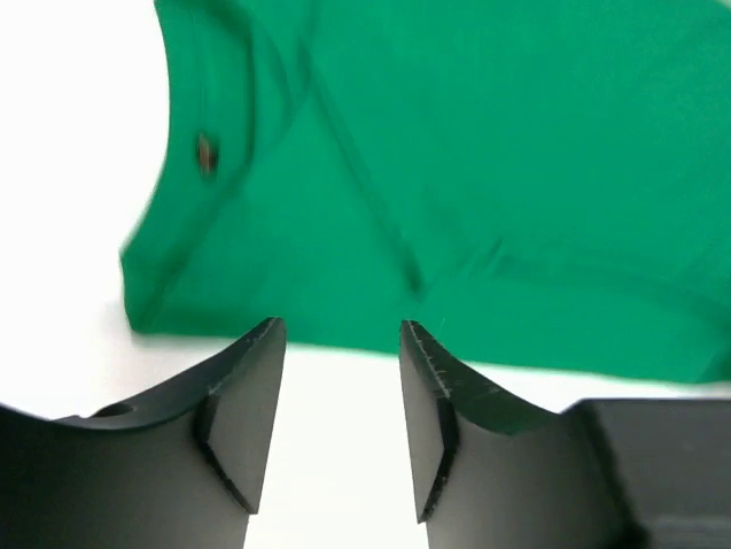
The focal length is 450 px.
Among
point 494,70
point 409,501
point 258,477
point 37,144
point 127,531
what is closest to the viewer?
point 127,531

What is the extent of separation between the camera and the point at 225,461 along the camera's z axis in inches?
3.45

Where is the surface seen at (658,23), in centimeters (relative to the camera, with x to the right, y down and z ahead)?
(21.4, -18.3, 33.3)

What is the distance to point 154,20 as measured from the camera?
218 mm

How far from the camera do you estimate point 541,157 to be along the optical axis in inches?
12.63

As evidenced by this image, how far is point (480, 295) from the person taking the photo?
329 mm

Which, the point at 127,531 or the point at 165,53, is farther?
the point at 165,53

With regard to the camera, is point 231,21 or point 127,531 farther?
point 231,21

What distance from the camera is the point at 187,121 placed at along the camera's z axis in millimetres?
233

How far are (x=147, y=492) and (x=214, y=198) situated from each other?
20.8cm

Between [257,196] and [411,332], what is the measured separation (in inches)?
6.20

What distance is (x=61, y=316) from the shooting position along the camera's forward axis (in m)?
0.23

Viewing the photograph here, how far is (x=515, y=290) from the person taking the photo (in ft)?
1.11

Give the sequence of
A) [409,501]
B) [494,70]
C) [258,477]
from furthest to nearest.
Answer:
[409,501], [494,70], [258,477]

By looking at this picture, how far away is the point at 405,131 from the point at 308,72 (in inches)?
2.67

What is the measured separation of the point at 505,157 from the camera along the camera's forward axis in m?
0.31

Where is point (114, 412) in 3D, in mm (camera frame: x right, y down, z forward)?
(-41, 23, 72)

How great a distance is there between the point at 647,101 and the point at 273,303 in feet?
1.04

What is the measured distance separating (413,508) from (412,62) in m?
0.32

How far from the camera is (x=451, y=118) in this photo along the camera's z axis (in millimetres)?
287

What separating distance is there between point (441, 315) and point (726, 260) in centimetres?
30.7

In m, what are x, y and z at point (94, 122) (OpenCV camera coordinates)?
(-0.134, -0.075, 0.218)

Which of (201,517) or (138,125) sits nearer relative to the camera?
(201,517)
